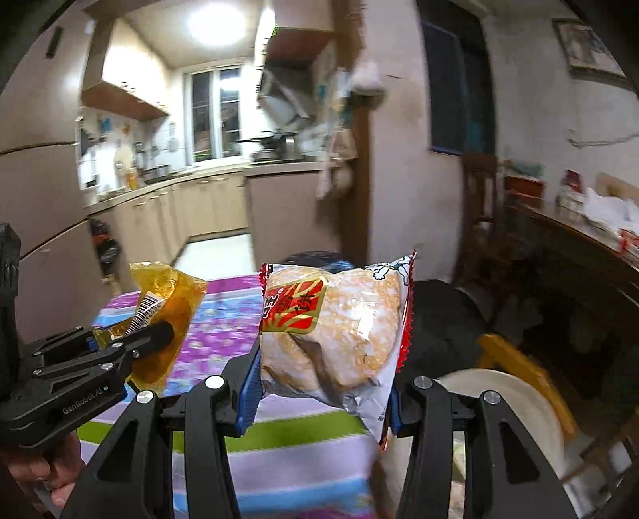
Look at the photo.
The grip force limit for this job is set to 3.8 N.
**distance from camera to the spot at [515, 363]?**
30 cm

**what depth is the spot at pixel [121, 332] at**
14 cm

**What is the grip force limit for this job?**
The grip force limit is 3.8 N.

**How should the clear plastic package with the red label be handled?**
Grip it gently so the food inside isn't crushed and the wrapper doesn't tear.

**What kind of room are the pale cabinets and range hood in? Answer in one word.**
Kitchen

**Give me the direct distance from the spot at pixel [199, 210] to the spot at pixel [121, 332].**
280 cm

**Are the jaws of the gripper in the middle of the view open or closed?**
The jaws are open, spread apart on either side of the package.

